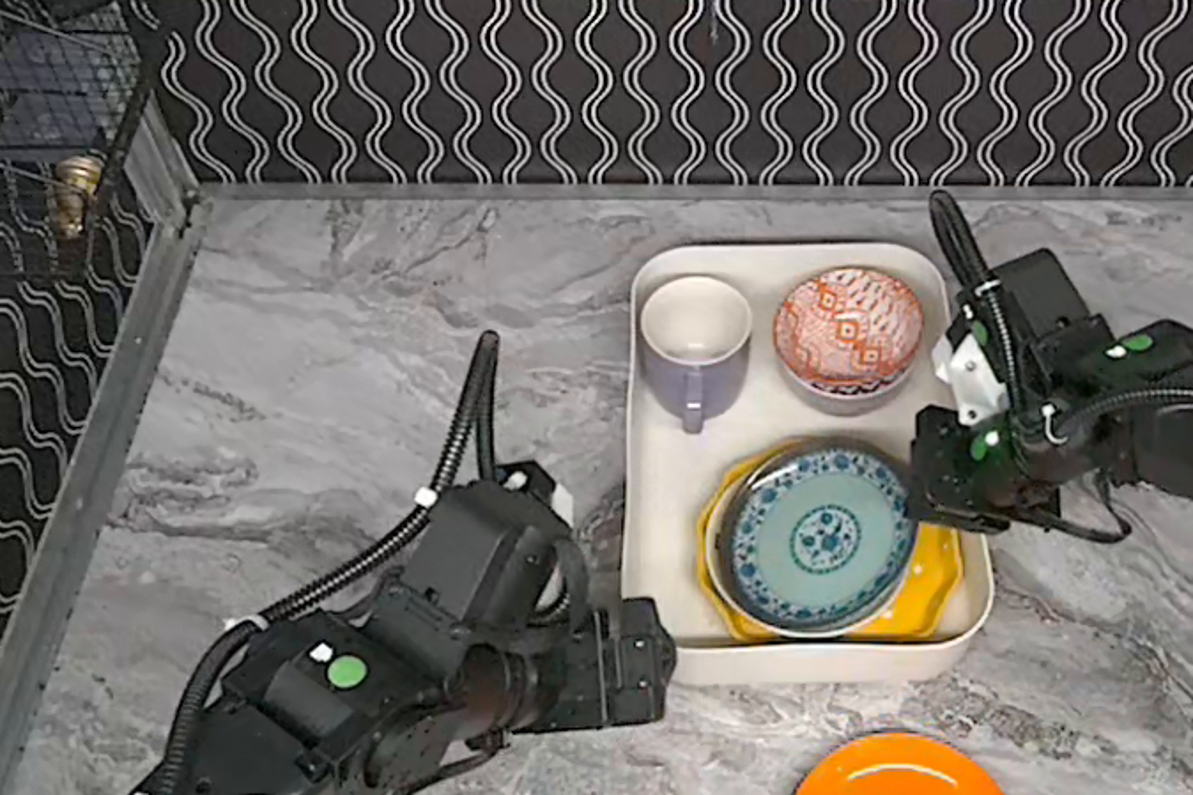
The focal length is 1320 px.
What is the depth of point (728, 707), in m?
0.919
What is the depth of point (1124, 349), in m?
0.685
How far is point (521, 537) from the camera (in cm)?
61.5
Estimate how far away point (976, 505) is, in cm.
82.0
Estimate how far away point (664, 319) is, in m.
1.040
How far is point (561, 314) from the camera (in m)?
1.148
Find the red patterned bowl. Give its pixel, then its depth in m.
(852, 339), 1.073 m
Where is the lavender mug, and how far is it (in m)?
(696, 337), 1.076 m
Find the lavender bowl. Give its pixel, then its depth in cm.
(832, 372), 106.1 cm
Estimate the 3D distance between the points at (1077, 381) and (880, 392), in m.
0.332
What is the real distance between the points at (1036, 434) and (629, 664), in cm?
25.2
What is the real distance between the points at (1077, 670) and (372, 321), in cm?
63.9
